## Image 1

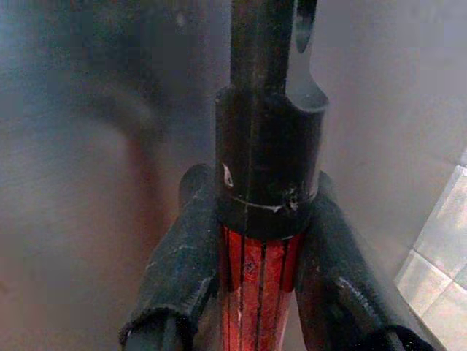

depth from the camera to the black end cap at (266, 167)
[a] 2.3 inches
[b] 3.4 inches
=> a
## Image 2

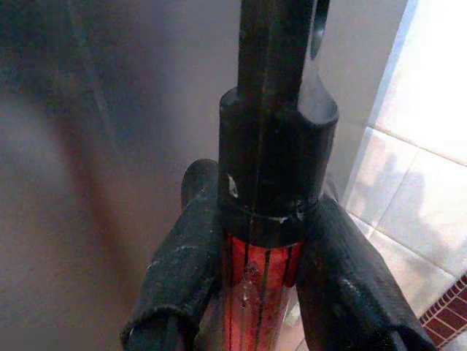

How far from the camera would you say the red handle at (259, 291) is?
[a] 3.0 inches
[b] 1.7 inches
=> a
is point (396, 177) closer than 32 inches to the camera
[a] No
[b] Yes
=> b
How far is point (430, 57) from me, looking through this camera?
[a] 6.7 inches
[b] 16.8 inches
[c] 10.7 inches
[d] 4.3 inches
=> b
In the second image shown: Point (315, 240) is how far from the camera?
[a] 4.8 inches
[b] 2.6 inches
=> b
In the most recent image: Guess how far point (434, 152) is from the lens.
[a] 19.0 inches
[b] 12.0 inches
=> a
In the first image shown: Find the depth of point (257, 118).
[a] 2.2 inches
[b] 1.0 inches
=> a
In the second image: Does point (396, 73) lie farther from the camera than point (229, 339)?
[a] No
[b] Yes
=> b
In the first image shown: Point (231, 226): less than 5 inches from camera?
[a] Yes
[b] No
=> a
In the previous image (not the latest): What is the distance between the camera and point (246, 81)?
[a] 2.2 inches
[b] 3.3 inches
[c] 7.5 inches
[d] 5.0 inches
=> a
